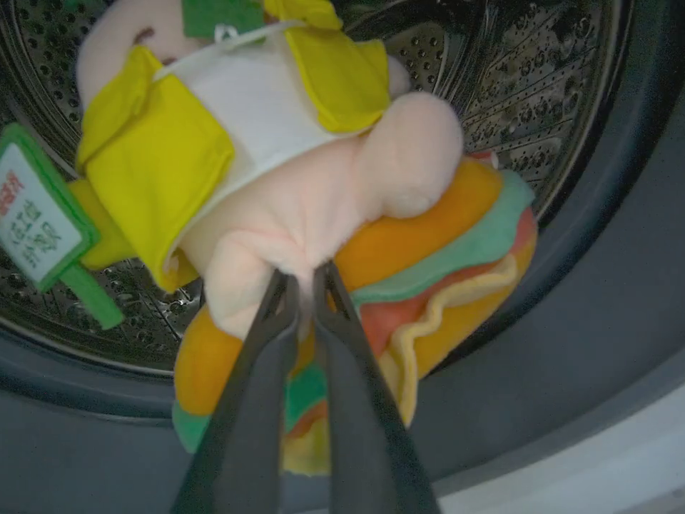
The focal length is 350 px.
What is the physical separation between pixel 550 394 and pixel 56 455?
229mm

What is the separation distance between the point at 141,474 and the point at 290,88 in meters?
0.201

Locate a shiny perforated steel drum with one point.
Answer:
(536,92)

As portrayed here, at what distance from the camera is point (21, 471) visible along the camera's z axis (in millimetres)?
143

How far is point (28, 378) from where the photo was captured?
17.1cm

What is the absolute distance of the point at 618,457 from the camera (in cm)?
17.2

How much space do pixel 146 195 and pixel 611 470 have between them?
0.791 feet

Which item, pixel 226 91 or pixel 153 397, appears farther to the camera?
pixel 153 397

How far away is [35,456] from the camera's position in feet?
0.495

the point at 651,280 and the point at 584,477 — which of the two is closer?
the point at 651,280

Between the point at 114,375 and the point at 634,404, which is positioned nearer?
the point at 634,404

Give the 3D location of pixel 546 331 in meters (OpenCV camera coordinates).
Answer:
(0.087, 0.032, 0.156)

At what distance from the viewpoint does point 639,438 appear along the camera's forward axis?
0.160 metres

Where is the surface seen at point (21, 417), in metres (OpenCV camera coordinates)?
(-0.160, 0.081, 0.157)

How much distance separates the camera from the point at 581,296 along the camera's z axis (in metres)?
0.144

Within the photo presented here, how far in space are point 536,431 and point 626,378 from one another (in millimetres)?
42

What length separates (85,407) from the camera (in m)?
0.186

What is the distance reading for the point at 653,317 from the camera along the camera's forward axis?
0.387ft
